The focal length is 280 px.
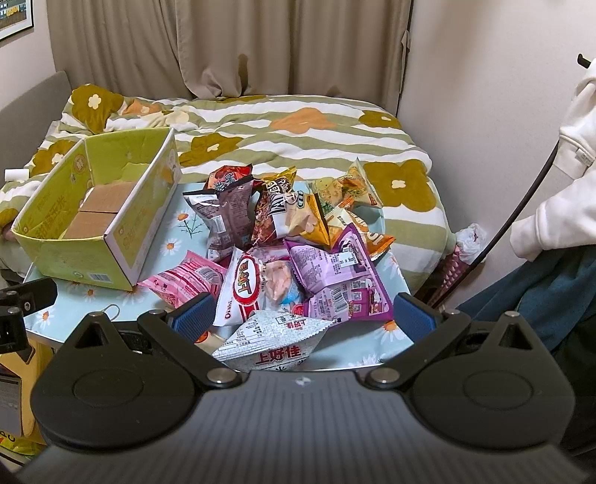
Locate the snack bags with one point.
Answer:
[298, 242]

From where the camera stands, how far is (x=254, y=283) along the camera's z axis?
0.33m

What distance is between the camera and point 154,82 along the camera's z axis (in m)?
1.36

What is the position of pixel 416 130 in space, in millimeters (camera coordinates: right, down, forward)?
(621, -536, 1330)

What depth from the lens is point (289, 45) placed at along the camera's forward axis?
1.29m

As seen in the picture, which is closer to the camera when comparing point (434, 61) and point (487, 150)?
point (487, 150)

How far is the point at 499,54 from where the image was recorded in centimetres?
60.8

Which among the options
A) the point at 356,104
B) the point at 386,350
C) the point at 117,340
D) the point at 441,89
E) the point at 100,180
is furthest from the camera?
the point at 356,104

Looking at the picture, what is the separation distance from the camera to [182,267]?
34.1 cm

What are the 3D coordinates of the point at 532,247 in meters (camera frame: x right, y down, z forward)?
(0.315, 0.022, 0.280)

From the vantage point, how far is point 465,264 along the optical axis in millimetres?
863

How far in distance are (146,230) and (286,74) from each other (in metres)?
1.35

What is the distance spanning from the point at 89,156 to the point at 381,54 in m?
1.52

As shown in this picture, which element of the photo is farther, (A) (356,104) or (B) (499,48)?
(A) (356,104)

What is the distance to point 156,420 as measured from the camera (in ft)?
0.12

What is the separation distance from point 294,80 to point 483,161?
1153 millimetres

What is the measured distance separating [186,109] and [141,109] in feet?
0.86

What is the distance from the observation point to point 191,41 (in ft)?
3.69
